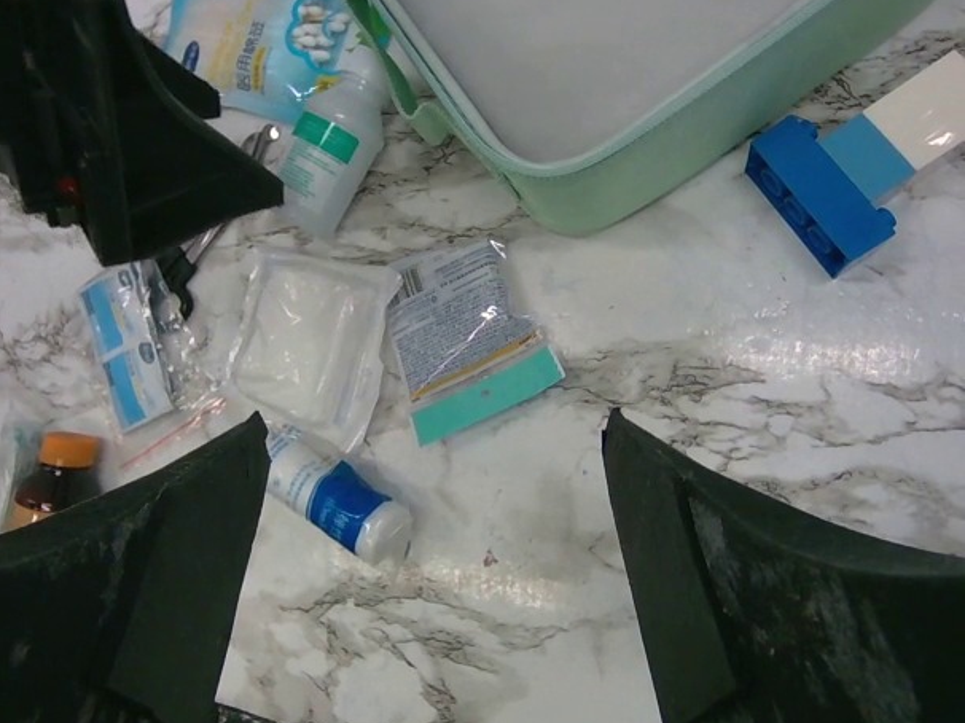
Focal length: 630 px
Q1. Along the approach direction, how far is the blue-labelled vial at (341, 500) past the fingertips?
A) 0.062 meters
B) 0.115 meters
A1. A

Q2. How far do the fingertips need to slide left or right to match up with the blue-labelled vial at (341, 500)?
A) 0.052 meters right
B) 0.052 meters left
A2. B

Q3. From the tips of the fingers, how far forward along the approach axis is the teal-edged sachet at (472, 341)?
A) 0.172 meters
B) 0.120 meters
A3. B

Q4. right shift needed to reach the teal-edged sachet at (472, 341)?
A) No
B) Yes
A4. B

